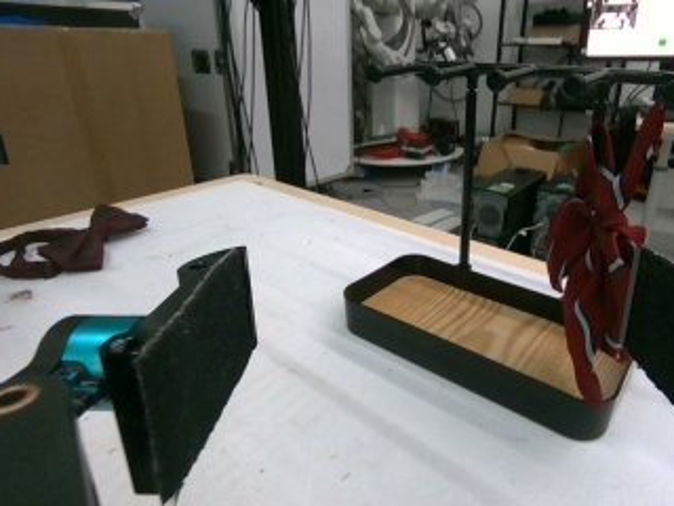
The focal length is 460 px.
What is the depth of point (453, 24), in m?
3.02
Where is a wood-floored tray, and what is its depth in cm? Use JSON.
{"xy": [470, 321], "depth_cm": 35.0}
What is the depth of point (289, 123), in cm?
146.4
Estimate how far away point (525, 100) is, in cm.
288.0
